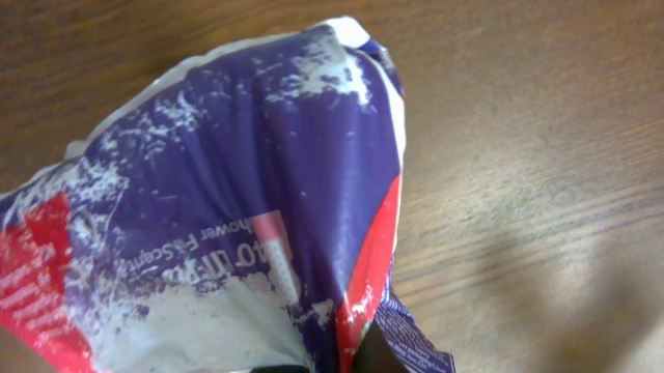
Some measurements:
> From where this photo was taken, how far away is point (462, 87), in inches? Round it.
7
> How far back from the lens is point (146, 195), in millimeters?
82
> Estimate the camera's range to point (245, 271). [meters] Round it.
0.08
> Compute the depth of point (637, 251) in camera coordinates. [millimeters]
238
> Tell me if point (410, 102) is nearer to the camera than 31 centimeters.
yep
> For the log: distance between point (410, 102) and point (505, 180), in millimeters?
80
